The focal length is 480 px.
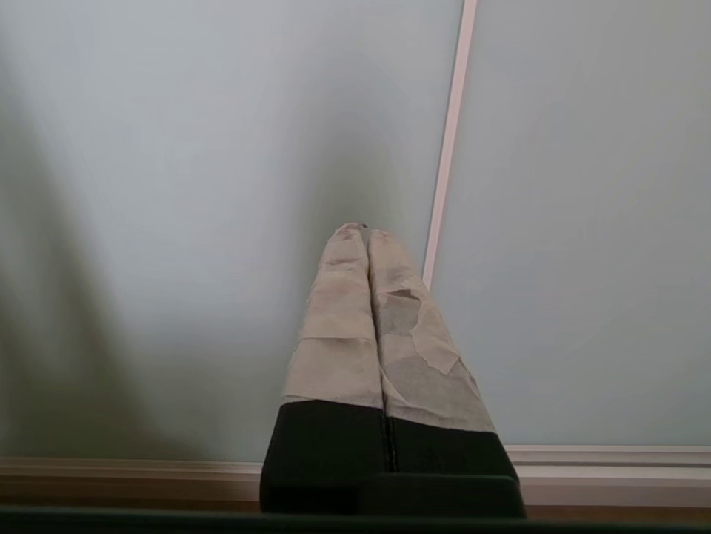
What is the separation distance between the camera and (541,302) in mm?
736

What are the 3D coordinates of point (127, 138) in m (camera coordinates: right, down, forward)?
(-0.269, -0.151, 0.543)

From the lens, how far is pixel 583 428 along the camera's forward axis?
915 millimetres

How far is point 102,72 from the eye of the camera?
0.503 metres

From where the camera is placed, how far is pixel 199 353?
0.725m

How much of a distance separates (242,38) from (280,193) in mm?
182

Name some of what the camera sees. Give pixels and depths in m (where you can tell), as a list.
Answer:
- door glass [138,186]
- vertical frame strip [446,148]: 0.588 m

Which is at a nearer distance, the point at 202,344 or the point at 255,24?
the point at 255,24

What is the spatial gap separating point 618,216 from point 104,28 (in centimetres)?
66.6

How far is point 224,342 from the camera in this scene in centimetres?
71.7

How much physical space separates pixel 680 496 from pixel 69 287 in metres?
1.162

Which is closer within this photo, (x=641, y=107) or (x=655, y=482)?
(x=641, y=107)

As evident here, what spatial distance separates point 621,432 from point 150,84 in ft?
3.212

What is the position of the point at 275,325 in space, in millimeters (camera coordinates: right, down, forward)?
(-121, 88, 711)

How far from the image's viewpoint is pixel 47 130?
0.528 meters

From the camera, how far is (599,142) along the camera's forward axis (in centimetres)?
60.4

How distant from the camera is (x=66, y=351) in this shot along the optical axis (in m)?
0.697
